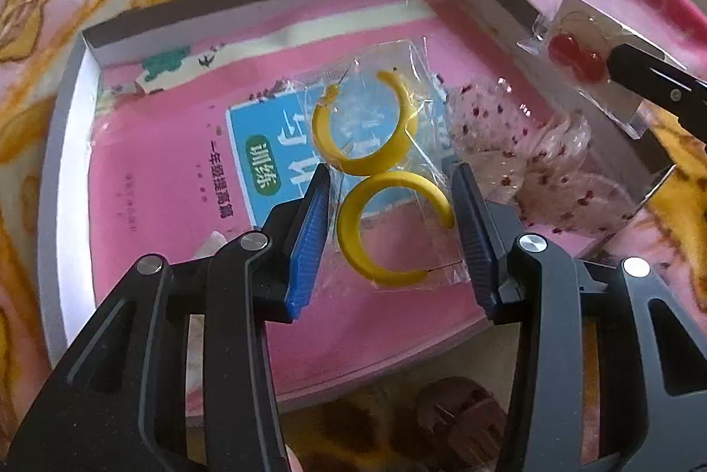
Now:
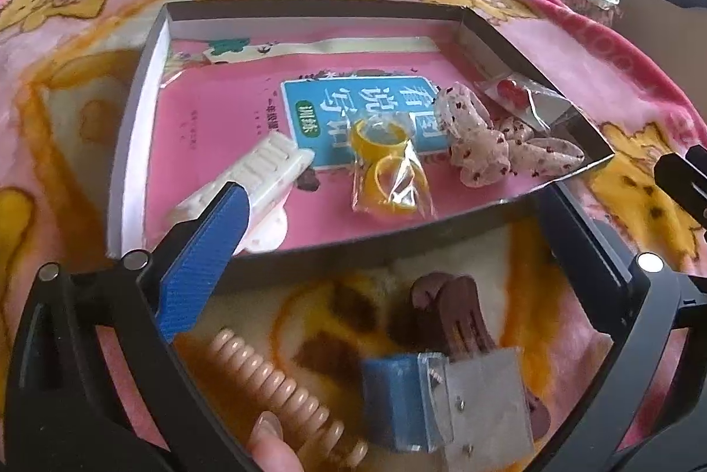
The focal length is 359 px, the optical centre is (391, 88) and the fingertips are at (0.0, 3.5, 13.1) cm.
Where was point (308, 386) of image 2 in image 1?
out of view
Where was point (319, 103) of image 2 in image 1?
[276, 135]
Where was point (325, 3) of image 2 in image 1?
out of view
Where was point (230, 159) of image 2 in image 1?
[172, 246]
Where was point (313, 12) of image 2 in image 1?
out of view
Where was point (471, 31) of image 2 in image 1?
out of view
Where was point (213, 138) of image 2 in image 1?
[153, 214]
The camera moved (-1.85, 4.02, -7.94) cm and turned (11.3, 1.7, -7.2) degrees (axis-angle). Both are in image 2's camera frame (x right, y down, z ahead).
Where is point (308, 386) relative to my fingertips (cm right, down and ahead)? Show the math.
In image 1: out of view, so can't triangulate
Depth ≈ 10.8 cm
Right of the camera ≈ -3.5 cm
Down from the camera ≈ 12.5 cm
From the fingertips = (right, down, depth) - fingertips = (-3.5, 12.5, 10.8) - (0.0, 3.5, 13.1) = (-3.5, 9.0, -2.3) cm
Between the fingers? no
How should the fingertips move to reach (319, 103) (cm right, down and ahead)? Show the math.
In image 1: (276, 135)
Lens distortion: small
With the camera's turn undone = (276, 135) rotated by (-11.3, -1.7, 7.2) degrees = (249, 194)
Disparity in y = 194 - 103 = 91 px
Pixels from centre = 194 - 88 = 106 px
Depth = (focal length * move down - pixels from centre * move ahead) / disparity = (359 * 4.02 - 106 * (-7.94)) / 91 = (1443.18 - (-841.64)) / 91 = 2284.82 / 91 = 25.1 cm
Right of the camera = (x - centre x) * depth / focal length = (319 - 391) * 25.1 / 359 = -5.0 cm
Down from the camera = (y - centre y) * depth / focal length = (103 - 88) * 25.1 / 359 = 1.0 cm
From the fingertips = (right, down, depth) - fingertips = (-5.0, 1.0, 25.1) - (0.0, 3.5, 13.1) = (-5.0, -2.5, 12.0) cm
Between the fingers? no
